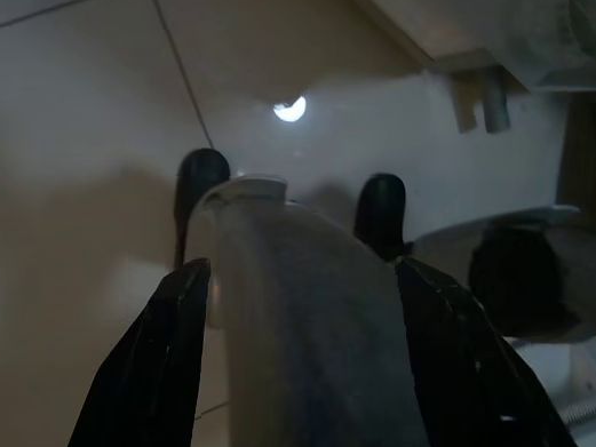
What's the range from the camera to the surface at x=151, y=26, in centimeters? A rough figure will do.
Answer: The surface at x=151, y=26 sits about 54 centimeters away.
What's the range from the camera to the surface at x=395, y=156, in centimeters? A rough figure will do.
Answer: The surface at x=395, y=156 sits about 65 centimeters away.
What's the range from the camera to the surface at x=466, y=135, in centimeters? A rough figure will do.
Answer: The surface at x=466, y=135 sits about 67 centimeters away.
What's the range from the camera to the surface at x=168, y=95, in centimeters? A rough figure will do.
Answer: The surface at x=168, y=95 sits about 56 centimeters away.
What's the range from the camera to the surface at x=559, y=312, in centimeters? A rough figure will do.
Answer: The surface at x=559, y=312 sits about 32 centimeters away.
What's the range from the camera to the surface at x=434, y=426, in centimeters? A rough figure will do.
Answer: The surface at x=434, y=426 sits about 9 centimeters away.
